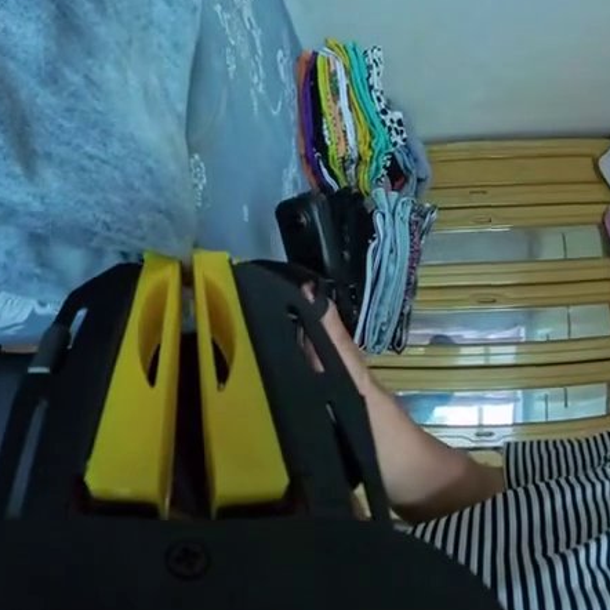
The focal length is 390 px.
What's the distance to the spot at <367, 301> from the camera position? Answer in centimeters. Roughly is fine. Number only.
107

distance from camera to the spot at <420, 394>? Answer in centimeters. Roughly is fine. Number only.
210

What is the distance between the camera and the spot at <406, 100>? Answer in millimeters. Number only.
1773

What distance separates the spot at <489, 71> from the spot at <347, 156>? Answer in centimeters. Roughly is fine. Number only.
103

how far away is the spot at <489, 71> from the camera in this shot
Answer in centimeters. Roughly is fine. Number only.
156

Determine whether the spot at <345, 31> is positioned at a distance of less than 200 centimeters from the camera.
yes

